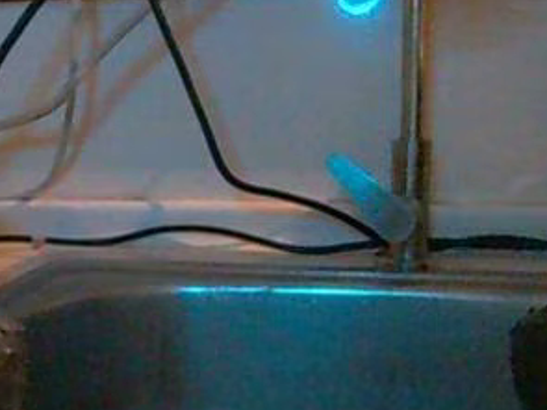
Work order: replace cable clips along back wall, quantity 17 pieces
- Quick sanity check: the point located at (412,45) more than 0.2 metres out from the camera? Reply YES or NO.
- YES.
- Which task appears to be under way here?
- No clear task can be made out, as nothing is visibly being held or moved.
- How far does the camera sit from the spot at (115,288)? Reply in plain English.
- 0.491 metres from the camera.
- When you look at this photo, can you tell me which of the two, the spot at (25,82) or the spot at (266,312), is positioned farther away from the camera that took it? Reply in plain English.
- I think the spot at (25,82).
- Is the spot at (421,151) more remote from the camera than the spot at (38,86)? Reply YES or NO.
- NO.
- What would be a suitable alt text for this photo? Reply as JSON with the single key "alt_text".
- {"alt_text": "Dim view of a shiny metal surface in front of a pale wall, with loose cables, an upright metal pole and a blue glow"}
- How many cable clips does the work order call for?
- The work order calls for 17 pieces.
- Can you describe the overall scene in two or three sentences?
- A shiny metal surface with a rounded edge fills the bottom of the view, with a pale wall behind it. Black and pale cables run along and in front of the wall, and an upright metal pole stands on the right next to a slanted, translucent bluish piece. A bright blue glow shows at the top, and the lighting is dim.
